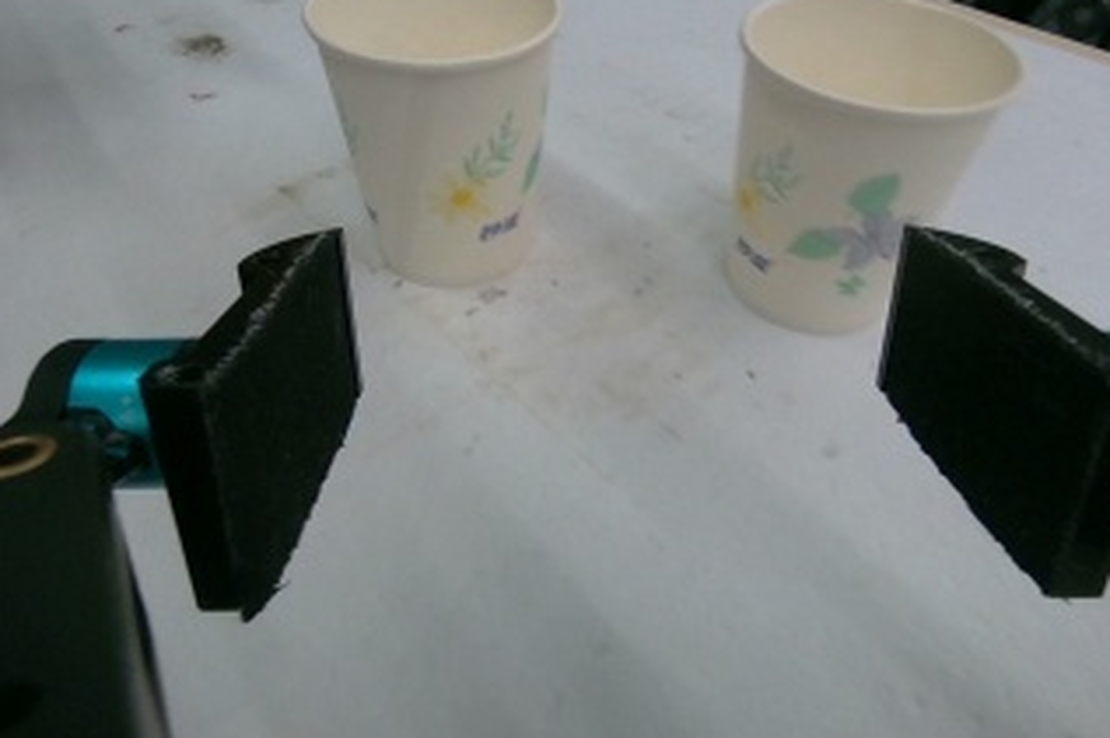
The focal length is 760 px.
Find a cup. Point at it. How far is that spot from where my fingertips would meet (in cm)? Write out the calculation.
Where the fingertips would meet: at (620, 361), depth ≈ 11.2 cm
Cup: at (884, 82), depth ≈ 22.9 cm
Forward = object depth − fingertip depth = 22.9 − 11.2 = 11.7 cm
Right of the fingertips ≈ 8.9 cm
Down from the fingertips ≈ -7.8 cm
Straight-line distance = √(forward² + right² + down²) = √(11.7² + 8.9² + (-7.8)²) = 16.6 cm
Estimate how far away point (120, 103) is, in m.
0.329
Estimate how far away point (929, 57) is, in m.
0.219
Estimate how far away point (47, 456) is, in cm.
6.3
